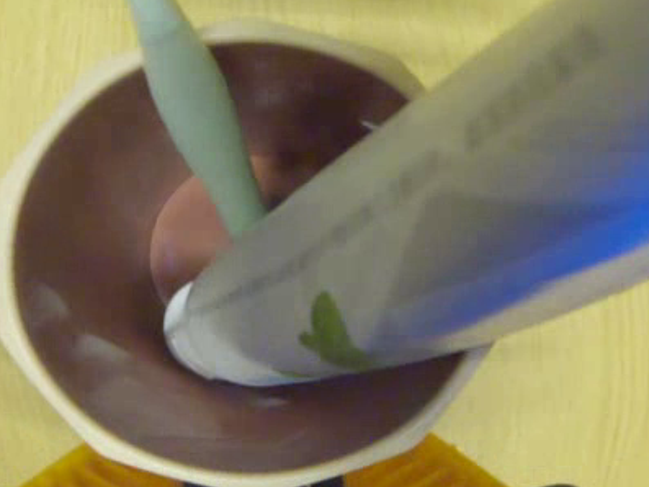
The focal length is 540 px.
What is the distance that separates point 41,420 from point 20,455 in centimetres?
2.2

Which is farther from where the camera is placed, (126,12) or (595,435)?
(595,435)

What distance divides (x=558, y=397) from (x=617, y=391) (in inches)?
1.28

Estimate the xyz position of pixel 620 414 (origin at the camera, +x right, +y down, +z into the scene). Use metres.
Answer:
(0.131, 0.092, 0.194)

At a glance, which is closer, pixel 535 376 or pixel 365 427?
pixel 365 427

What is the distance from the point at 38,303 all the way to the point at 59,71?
124 millimetres

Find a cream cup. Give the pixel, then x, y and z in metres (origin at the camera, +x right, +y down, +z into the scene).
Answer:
(72, 401), at (-0.037, 0.029, 0.070)

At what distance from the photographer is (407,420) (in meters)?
0.076

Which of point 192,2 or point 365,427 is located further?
point 192,2

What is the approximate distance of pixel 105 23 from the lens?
160 mm

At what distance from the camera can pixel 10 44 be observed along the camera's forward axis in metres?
0.154

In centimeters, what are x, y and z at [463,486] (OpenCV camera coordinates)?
(2.8, 5.6, 9.2)

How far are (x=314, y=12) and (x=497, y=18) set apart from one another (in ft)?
0.242

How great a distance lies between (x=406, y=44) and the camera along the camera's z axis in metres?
0.176

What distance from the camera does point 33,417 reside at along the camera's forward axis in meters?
0.159

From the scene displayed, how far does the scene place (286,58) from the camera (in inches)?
3.04

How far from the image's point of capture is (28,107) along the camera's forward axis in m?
0.156

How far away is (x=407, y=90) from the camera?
78 millimetres

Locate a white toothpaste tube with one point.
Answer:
[612, 156]
